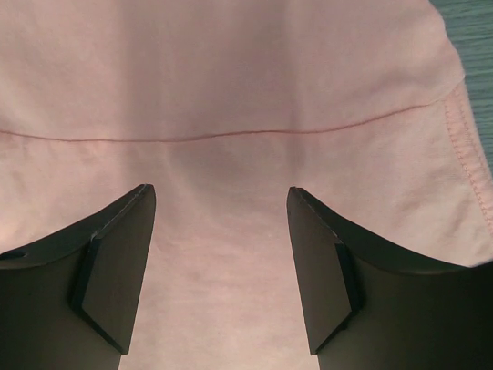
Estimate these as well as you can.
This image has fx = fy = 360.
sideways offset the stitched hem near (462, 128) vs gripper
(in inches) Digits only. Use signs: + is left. -4
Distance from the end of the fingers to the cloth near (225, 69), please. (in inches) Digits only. 2
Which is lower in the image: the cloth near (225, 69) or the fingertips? the fingertips
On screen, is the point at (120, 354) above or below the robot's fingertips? below
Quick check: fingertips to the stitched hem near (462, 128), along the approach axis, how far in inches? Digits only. 1
